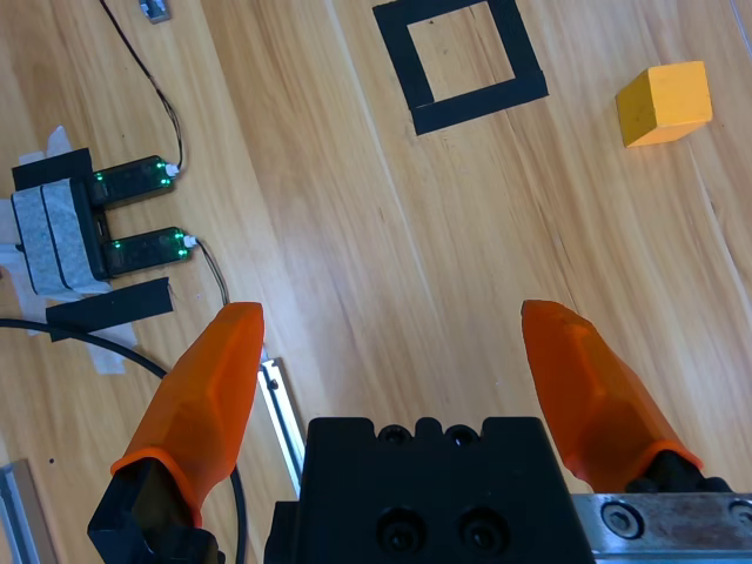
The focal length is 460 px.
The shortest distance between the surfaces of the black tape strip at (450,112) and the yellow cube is 4.9 cm.
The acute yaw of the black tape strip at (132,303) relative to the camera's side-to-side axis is 15°.
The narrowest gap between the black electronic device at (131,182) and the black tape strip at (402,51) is 17.1 cm.
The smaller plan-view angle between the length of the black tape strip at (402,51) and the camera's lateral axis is 70°.
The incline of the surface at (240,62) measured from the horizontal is 0°.
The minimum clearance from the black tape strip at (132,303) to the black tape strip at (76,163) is 8.3 cm.
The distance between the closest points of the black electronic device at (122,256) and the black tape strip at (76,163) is 5.4 cm.
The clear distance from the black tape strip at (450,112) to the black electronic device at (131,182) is 17.2 cm.
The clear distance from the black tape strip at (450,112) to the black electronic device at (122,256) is 18.0 cm.
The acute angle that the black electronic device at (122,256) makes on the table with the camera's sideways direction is 13°.
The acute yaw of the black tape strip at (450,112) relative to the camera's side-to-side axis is 17°.
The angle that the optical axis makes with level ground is 86°.
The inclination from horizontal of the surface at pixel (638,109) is 89°.
